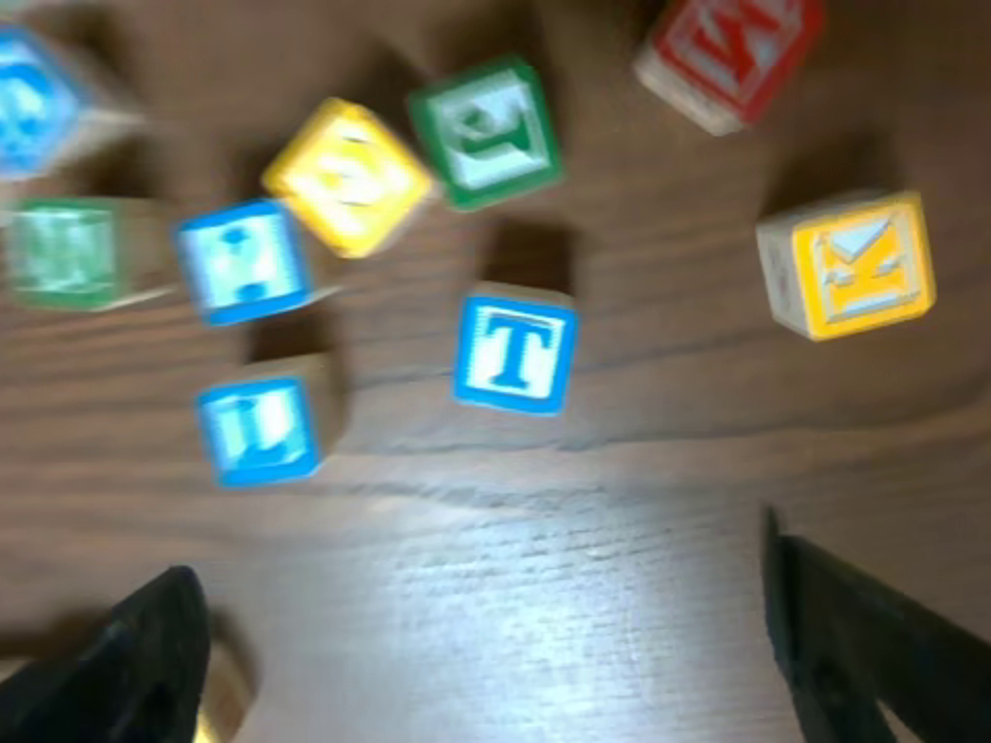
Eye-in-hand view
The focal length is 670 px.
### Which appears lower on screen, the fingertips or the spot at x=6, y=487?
the fingertips

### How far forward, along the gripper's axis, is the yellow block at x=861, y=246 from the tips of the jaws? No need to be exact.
4 in

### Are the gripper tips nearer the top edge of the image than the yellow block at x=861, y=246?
no

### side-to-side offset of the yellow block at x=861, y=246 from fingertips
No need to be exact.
4 in to the right

